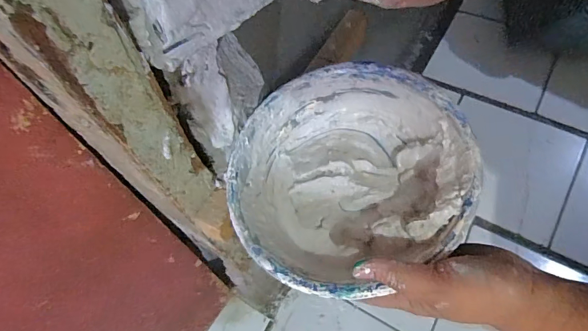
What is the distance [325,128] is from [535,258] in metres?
0.700

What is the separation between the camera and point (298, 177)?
14.03 inches

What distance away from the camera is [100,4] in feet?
0.577

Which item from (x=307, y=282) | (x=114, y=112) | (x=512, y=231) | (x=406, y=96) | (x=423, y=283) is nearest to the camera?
(x=114, y=112)

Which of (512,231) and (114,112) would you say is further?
(512,231)

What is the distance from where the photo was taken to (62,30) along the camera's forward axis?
0.544 feet

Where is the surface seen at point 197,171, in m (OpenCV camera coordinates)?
(-0.082, 0.005, 0.312)

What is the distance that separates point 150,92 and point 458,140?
0.740 feet

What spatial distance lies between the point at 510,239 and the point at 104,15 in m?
0.908

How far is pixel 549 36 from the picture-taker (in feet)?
3.017

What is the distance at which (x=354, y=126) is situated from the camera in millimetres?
373

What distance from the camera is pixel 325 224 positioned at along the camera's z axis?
1.095 ft

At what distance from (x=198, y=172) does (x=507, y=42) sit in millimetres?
955

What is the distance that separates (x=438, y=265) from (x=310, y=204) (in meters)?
0.144

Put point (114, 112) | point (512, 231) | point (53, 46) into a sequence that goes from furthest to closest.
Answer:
point (512, 231)
point (114, 112)
point (53, 46)

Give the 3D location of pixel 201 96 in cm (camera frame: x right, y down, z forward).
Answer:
(-7.3, -5.5, 29.2)

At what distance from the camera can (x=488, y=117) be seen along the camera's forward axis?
95.8 cm

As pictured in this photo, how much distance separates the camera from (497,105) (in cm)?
96.6

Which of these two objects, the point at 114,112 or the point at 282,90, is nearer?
the point at 114,112

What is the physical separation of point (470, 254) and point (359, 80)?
17.5cm

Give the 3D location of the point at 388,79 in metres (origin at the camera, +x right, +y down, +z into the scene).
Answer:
(0.083, -0.076, 0.324)

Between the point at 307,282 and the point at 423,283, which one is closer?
the point at 423,283

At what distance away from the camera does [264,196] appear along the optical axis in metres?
0.345
